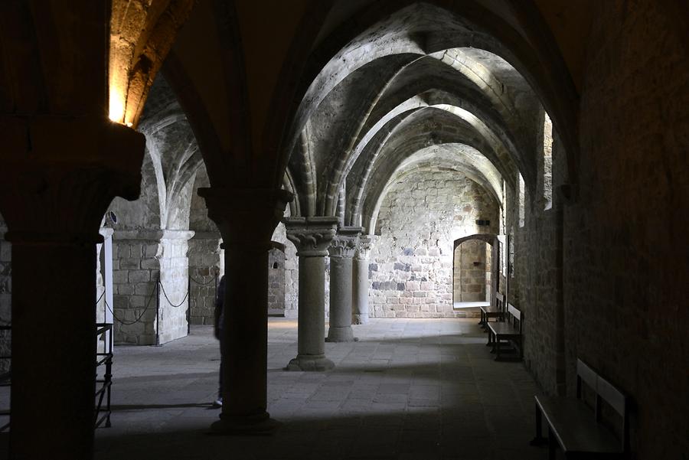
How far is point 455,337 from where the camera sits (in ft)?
45.1

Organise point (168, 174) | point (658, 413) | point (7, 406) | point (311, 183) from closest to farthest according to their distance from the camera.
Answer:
point (658, 413)
point (7, 406)
point (311, 183)
point (168, 174)

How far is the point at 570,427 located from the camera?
438 centimetres

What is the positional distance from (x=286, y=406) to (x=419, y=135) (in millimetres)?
8567

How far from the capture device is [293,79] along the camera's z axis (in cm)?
590

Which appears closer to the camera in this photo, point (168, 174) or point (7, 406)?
point (7, 406)

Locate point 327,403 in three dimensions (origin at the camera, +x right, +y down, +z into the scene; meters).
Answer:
(-0.17, 1.68, 7.15)

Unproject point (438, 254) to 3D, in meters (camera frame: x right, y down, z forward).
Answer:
(2.40, 0.63, 18.89)

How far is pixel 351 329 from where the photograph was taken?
41.0 ft

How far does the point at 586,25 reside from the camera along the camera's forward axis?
548 cm

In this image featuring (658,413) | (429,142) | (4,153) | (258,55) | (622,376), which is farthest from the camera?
(429,142)

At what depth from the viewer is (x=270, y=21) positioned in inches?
224

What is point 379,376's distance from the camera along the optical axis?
892 centimetres

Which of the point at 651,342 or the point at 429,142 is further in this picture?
the point at 429,142

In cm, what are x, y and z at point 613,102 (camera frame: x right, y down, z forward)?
(166, -79, 454)

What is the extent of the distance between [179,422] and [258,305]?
1.30 m

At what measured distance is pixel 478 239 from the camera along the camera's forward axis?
1947 centimetres

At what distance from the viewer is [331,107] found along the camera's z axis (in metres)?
9.38

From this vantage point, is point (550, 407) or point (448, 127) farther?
point (448, 127)

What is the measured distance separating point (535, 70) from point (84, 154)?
427 cm

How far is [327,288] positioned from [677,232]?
15.2 meters

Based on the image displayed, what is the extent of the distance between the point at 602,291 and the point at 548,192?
3.30 m

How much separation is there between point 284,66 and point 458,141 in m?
9.02
